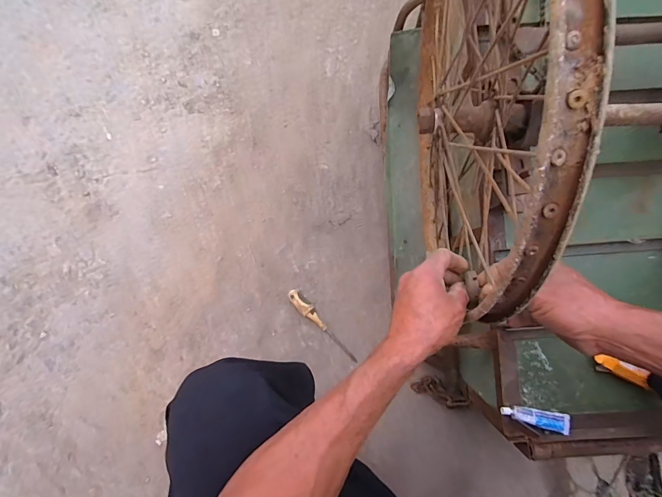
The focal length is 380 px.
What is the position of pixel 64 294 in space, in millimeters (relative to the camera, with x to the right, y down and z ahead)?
(-604, 104, 917)

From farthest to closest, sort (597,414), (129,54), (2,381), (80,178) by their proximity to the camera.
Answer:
1. (129,54)
2. (80,178)
3. (2,381)
4. (597,414)

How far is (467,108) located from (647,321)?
0.31 metres

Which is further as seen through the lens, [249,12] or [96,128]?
[249,12]

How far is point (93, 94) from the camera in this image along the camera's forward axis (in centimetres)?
108.9

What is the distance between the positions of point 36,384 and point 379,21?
1289 mm

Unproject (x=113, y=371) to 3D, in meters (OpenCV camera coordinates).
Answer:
(-0.470, 0.268, 0.867)

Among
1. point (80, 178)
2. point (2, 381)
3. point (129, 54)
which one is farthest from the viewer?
point (129, 54)

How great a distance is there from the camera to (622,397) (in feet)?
1.81

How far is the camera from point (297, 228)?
3.131 feet

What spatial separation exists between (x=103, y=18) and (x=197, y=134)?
19.93 inches

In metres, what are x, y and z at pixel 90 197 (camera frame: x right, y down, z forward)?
(-0.595, -0.126, 0.996)

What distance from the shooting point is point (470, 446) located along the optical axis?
78.5 centimetres

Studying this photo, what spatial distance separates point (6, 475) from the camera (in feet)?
2.65

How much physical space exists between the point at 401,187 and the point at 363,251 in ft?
0.63

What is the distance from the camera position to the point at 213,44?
45.19 inches

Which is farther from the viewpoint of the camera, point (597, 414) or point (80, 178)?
point (80, 178)

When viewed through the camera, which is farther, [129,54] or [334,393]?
[129,54]

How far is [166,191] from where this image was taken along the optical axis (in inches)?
39.12

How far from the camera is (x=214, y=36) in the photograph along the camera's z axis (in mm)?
1161

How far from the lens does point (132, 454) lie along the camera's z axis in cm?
81.6

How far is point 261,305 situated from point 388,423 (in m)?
0.39
